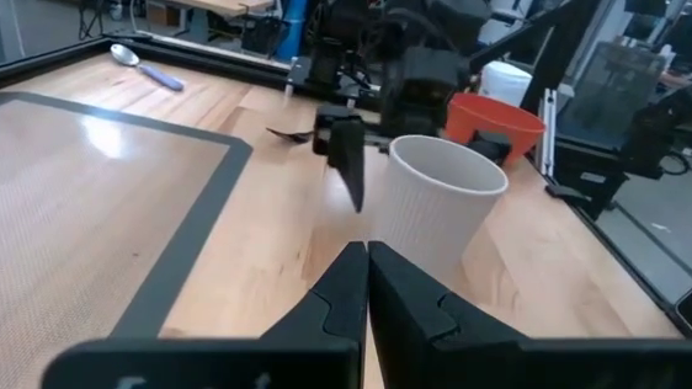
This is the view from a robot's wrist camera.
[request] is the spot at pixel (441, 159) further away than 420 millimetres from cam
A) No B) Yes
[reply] A
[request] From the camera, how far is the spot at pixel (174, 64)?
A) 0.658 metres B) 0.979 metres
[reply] A
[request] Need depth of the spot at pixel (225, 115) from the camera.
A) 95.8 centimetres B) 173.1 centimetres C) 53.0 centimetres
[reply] C
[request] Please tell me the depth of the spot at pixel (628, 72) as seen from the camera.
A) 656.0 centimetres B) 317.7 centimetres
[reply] B
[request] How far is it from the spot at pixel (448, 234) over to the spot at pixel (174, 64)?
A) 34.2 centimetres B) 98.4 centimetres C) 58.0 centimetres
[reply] C
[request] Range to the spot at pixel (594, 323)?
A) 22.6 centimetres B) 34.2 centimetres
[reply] B
